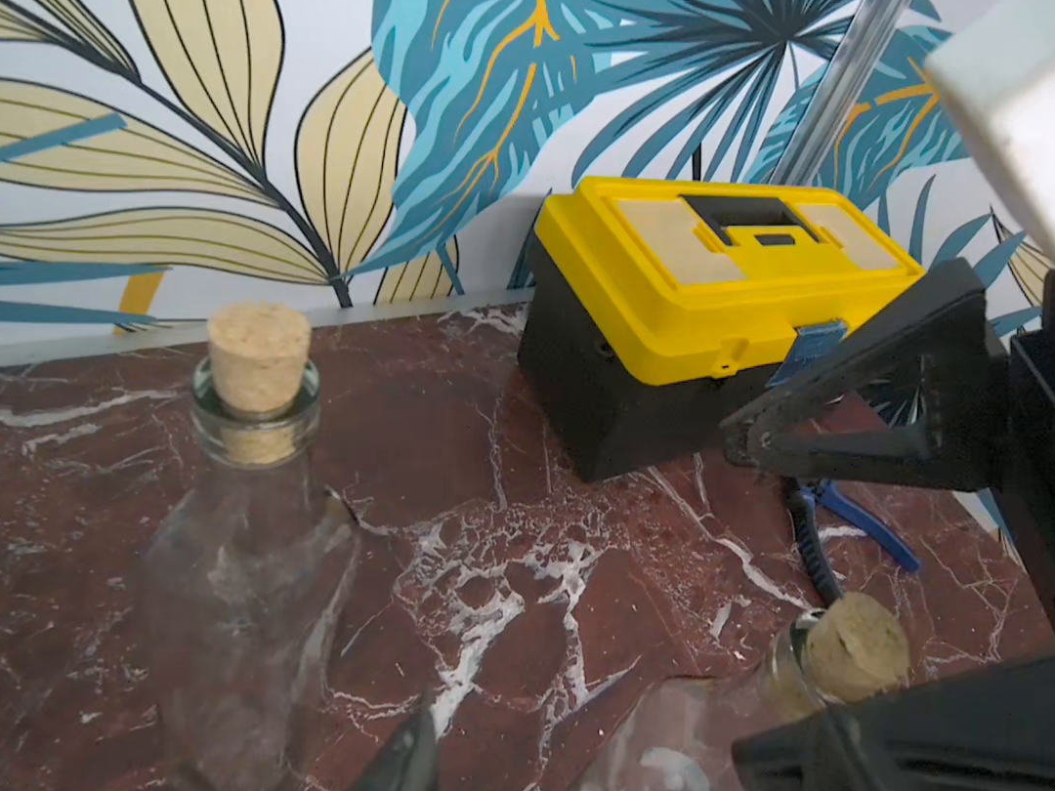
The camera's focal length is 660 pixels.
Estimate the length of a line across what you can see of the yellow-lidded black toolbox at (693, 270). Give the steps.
Physical size ≈ 31.0 cm
Endpoints: (537, 395), (798, 187)
Size in pixels = sqrt((798 - 537)^2 + (395 - 187)^2) = 334 px
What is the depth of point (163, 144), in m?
0.430
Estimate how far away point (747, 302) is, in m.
0.460
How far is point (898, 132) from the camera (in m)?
0.747
